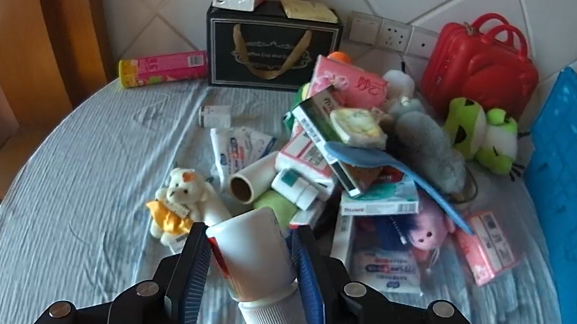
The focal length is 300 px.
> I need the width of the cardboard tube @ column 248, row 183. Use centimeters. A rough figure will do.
4 centimeters
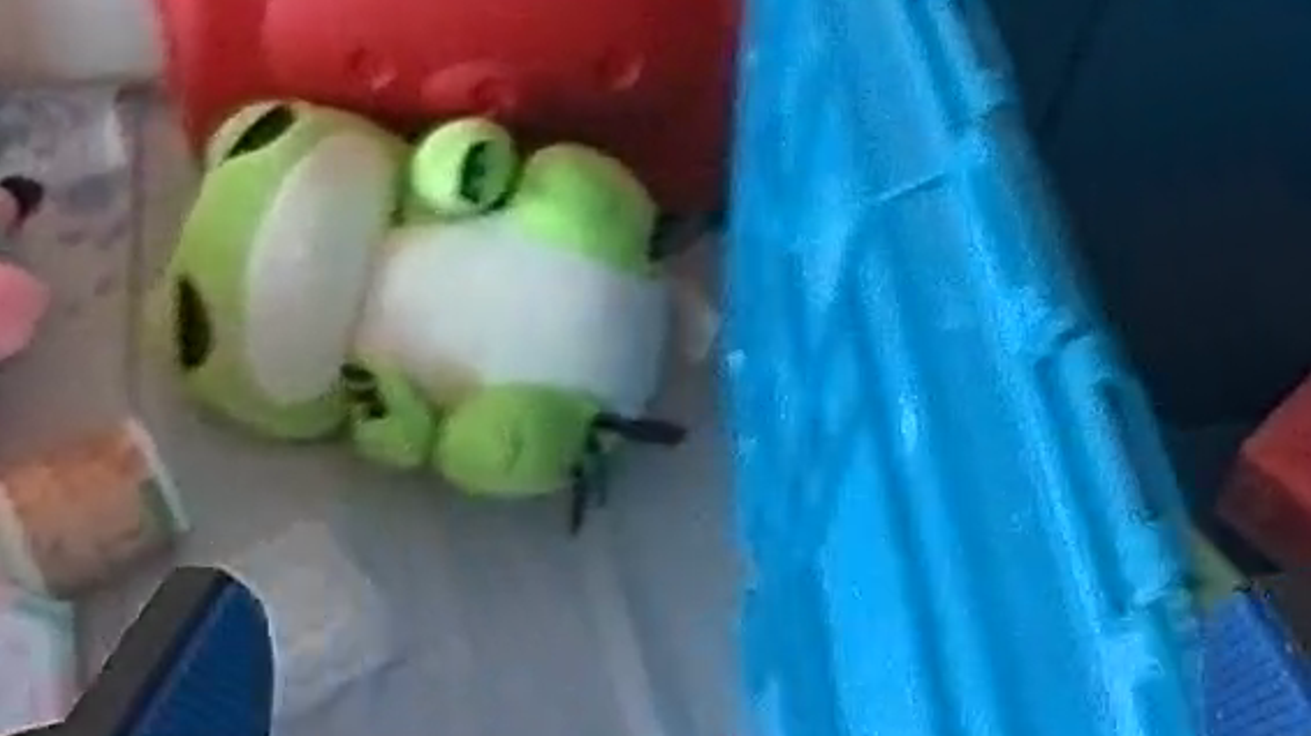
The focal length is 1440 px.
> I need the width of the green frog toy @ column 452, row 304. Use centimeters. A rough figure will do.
14 centimeters
